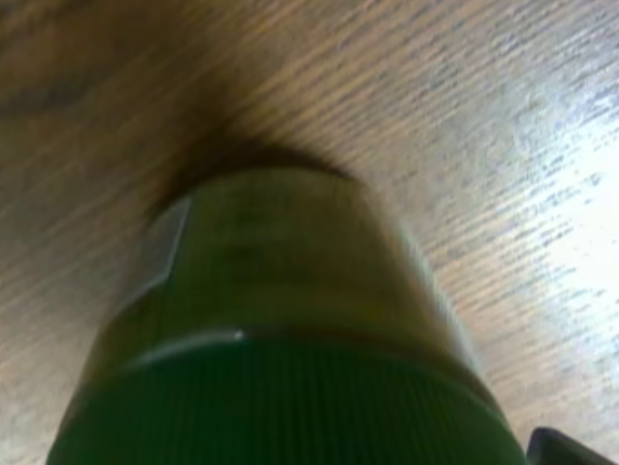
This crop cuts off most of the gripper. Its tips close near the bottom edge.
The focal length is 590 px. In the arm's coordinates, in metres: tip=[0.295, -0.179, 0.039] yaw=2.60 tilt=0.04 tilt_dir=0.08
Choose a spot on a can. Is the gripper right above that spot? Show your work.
Can: pixel (284, 436)
Where the gripper would land: (236, 298)
Offset right in the image: about 0.006 m
Offset up in the image: about 0.031 m, ignoring height (the point only appears below the landing spot because of the viewpoint)
Image right, in the arm's axes = (cos(yaw), sin(yaw)) = (cos(2.60), sin(2.60)) = (-0.857, 0.516)
Image up, in the arm's axes = (-sin(yaw), cos(yaw)) = (-0.516, -0.857)
Move = offset right * image right + offset up * image up = 0.006 * (-0.857, 0.516) + 0.031 * (-0.516, -0.857) = (-0.021, -0.023) m
Goal = tip + move = (0.295, -0.179) + (-0.021, -0.023) = (0.274, -0.202) m
Distance to move = sqrt((-0.021)^2 + (-0.023)^2) = 0.031 m
Lined up (within 0.02 m)? 0.031 >= 0.02, so no
